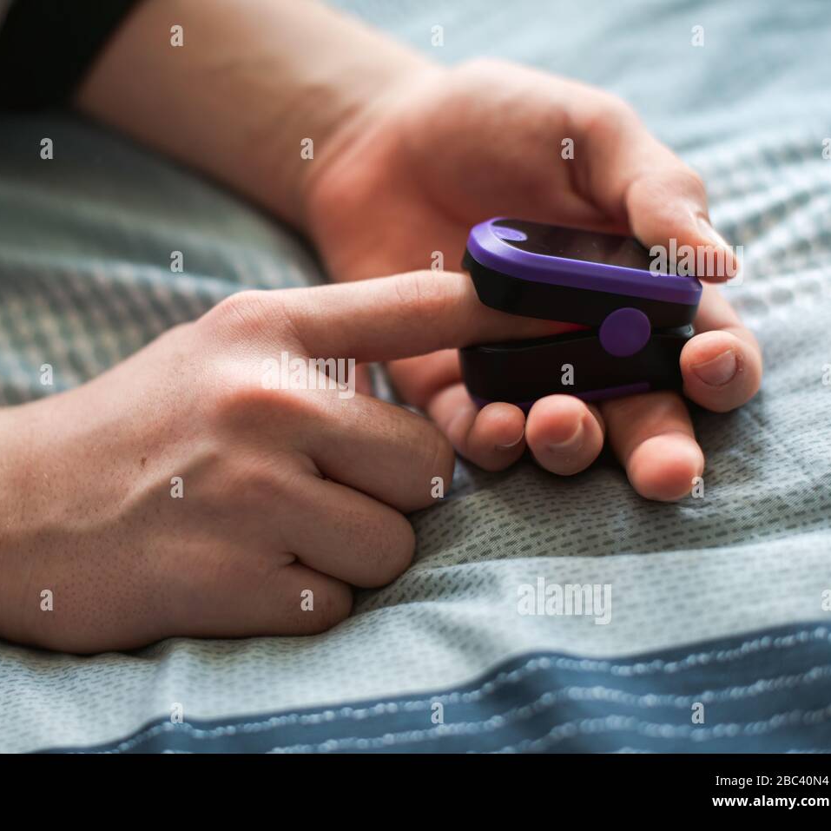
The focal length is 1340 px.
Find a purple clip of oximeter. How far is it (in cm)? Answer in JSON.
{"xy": [583, 298], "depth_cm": 32.0}
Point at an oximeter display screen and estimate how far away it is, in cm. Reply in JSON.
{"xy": [572, 244], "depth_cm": 33.4}
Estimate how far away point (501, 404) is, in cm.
32.7
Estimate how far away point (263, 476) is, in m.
0.318
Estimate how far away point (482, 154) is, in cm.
39.7
